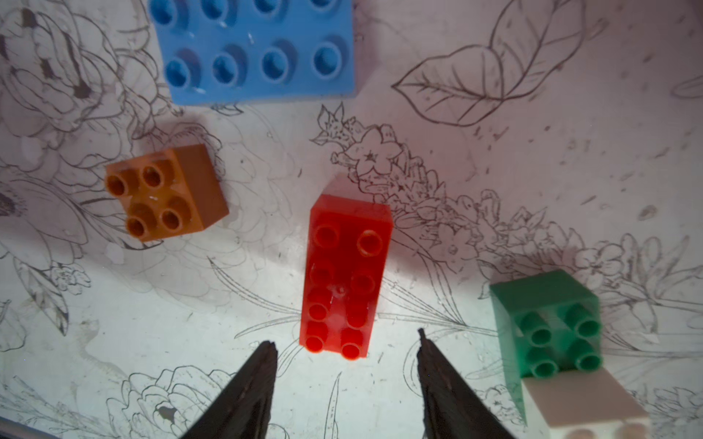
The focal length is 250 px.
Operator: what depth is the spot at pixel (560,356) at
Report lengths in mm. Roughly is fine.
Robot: 101
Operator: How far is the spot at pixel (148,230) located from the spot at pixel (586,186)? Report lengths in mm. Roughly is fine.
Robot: 175
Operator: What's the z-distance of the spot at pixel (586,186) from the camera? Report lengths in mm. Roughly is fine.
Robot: 99
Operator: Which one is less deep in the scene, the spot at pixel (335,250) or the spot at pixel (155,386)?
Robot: spot at pixel (335,250)
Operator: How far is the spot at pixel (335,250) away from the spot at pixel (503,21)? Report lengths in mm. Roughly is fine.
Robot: 95
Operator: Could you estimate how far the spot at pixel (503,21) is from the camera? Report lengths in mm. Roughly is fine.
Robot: 85
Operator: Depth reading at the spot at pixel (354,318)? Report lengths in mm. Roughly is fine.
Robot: 103
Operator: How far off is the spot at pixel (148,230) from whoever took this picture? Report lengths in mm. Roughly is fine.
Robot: 97
